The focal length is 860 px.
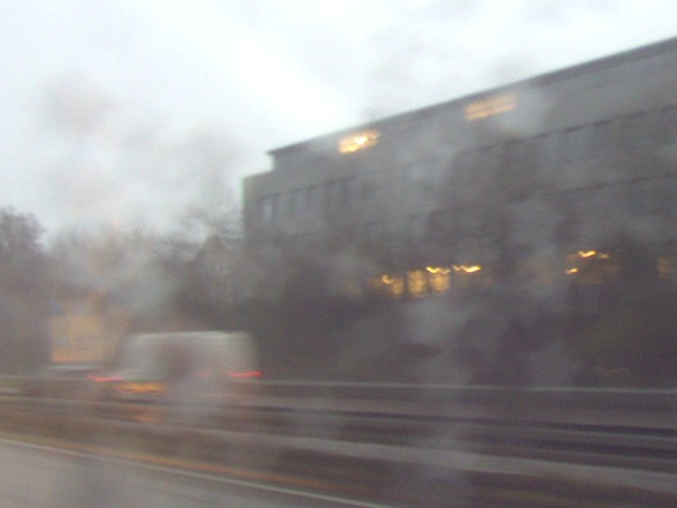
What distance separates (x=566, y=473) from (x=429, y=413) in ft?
6.43

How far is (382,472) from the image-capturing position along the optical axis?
10811mm

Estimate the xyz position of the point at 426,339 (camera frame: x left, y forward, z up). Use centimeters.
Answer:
(-446, 4328, -413)

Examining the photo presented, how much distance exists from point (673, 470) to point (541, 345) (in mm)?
26181

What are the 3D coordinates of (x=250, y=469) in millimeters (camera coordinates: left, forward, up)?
(1207, 12156, -2904)

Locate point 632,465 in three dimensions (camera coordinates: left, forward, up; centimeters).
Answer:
(-270, 756, -189)

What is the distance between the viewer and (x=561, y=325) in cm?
3886

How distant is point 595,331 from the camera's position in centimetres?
3154

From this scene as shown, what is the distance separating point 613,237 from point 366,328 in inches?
569

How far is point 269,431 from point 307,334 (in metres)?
32.2

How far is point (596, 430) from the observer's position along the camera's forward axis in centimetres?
866

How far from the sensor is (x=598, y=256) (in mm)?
35421

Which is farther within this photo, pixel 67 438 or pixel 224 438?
pixel 67 438

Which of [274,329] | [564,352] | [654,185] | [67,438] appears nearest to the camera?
[67,438]

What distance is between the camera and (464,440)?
31.0ft

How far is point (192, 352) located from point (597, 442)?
71.4 ft

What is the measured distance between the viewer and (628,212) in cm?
3204

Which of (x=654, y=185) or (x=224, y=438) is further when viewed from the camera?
(x=654, y=185)

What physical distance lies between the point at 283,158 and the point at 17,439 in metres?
17.9

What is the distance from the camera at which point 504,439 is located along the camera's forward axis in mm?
8873

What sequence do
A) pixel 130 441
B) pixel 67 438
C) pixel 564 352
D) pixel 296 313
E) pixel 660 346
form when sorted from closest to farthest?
pixel 130 441 < pixel 67 438 < pixel 660 346 < pixel 564 352 < pixel 296 313

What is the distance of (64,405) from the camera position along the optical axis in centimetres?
1860
